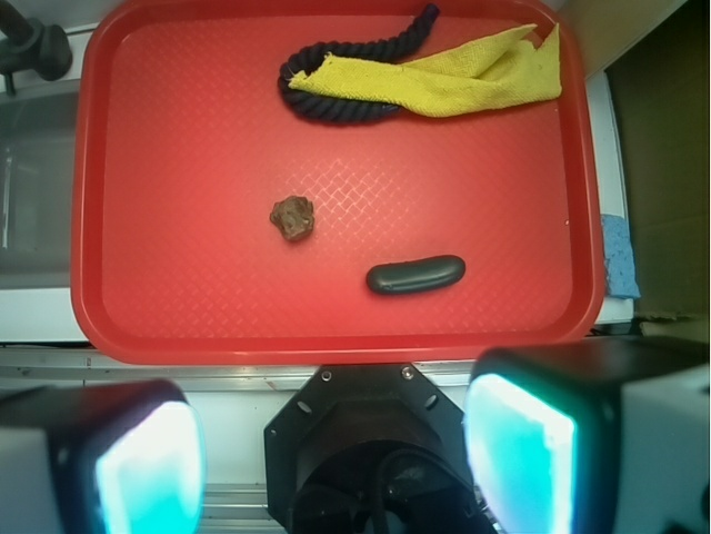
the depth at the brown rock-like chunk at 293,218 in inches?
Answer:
10.4
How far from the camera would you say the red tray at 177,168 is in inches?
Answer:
11.4
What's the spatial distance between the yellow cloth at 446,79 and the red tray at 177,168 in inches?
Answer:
8.8
